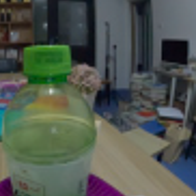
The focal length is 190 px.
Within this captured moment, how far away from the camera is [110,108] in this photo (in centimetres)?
311.5

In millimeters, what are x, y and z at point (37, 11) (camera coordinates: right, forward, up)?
(-1031, 3076, 1600)

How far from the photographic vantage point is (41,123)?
0.086 metres

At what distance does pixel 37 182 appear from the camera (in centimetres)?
8.6

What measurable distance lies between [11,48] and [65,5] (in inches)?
51.94

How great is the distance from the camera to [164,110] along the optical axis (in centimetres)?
208.0

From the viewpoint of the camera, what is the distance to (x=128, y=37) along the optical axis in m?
3.873

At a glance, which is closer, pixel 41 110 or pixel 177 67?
pixel 41 110

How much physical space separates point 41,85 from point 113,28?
389.0cm

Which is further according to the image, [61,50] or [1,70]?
[1,70]

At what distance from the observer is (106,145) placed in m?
0.432

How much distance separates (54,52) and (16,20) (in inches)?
133.98

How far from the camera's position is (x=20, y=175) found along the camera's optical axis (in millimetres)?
87

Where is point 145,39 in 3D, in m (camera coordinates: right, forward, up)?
(0.971, 3.489, 1.110)

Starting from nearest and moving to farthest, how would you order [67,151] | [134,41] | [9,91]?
[67,151] → [9,91] → [134,41]

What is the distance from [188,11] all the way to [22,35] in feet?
8.995

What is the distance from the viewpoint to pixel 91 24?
3518mm
